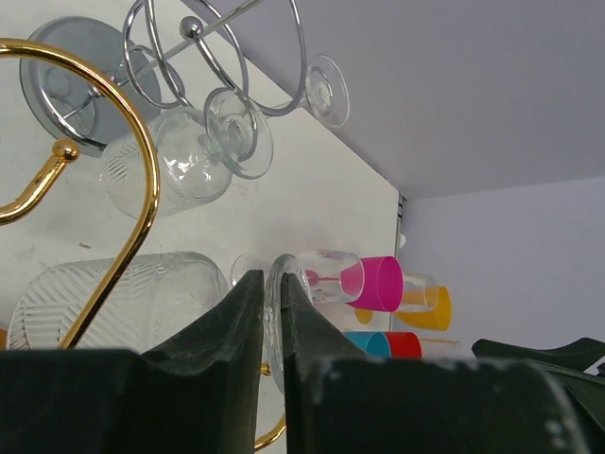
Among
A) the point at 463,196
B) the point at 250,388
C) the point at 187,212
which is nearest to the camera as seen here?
the point at 250,388

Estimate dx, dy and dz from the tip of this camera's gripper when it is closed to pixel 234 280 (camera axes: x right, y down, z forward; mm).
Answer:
(-87, 58, 435)

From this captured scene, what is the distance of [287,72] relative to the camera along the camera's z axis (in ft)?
2.215

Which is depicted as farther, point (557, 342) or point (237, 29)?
point (557, 342)

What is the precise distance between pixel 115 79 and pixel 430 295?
56.2 cm

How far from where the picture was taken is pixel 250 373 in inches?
3.61

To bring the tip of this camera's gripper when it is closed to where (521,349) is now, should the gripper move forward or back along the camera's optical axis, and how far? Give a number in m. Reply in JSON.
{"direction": "forward", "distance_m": 0.189}

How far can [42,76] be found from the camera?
0.384 metres

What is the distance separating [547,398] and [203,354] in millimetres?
57

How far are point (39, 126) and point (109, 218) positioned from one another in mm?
113

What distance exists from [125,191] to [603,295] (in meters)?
0.885

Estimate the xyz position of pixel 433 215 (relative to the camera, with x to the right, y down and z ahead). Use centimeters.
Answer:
(33.2, -3.0, 105.5)

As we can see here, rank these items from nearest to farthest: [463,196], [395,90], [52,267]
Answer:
[52,267] → [395,90] → [463,196]

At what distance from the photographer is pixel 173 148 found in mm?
251

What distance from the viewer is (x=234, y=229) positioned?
592 millimetres

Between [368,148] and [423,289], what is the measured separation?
13.40 inches

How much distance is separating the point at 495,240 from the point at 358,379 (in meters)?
1.012

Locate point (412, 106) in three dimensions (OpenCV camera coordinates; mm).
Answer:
(191, -210, 721)

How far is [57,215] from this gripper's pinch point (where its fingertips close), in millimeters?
347

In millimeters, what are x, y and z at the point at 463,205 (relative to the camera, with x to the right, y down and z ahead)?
(394, -52, 1017)

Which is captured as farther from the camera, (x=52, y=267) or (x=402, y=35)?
(x=402, y=35)

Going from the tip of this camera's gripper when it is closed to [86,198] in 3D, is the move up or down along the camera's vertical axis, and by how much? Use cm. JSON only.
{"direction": "up", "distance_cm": 4.9}

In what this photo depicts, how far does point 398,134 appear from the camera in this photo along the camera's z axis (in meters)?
0.811

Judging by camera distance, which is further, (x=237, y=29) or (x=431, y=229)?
(x=431, y=229)

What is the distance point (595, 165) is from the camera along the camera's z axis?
2.686 ft

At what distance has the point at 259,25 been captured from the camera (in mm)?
584

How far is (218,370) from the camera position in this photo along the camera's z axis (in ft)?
0.197
